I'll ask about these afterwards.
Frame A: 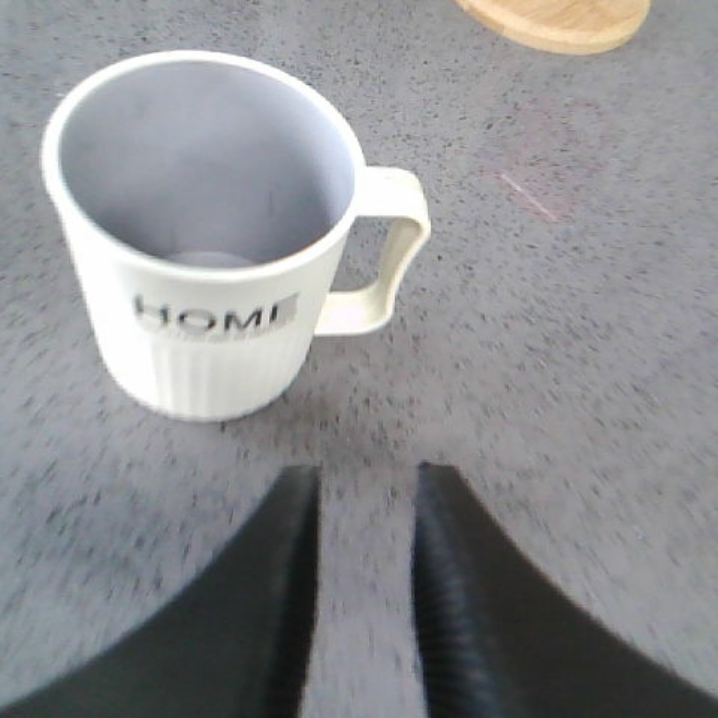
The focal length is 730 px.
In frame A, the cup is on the left.
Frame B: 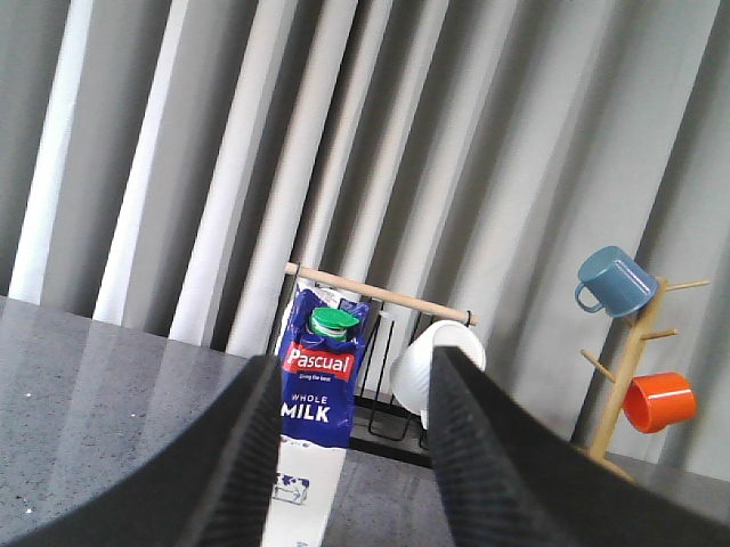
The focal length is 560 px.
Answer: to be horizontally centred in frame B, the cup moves left.
